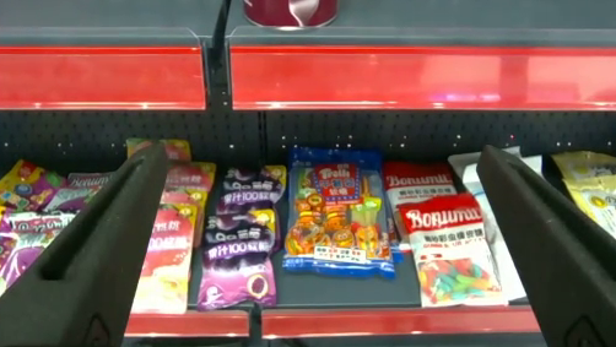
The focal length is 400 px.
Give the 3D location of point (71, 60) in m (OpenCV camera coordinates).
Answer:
(-0.154, -0.074, 0.256)

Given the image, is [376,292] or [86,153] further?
[86,153]

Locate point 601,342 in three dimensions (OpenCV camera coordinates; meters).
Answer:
(0.057, 0.033, 0.079)

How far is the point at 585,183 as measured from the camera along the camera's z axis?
707 mm

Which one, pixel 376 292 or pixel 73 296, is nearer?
pixel 73 296

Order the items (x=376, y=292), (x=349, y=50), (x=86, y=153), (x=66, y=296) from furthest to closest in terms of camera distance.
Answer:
(x=86, y=153) > (x=376, y=292) > (x=349, y=50) > (x=66, y=296)

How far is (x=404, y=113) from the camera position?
2.319 ft

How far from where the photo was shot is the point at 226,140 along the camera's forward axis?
72.2 centimetres

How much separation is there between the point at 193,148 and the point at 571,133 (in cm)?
69.7

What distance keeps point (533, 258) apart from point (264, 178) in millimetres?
603

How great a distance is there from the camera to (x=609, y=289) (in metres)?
0.079

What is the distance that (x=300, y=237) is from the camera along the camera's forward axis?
0.603m

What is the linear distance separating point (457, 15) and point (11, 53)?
30.2 cm

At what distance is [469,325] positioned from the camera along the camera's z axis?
58.7cm

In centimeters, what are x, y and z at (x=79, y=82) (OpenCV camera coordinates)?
(-15.2, -6.0, 26.1)

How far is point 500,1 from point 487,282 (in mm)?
425

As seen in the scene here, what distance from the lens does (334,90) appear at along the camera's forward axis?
26.2cm

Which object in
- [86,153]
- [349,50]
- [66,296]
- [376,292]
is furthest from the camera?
[86,153]

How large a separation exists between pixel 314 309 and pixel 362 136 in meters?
0.320

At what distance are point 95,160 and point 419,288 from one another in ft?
2.018

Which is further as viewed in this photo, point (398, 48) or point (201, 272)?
point (201, 272)

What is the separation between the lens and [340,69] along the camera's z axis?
257mm

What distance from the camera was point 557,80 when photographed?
26.5 cm
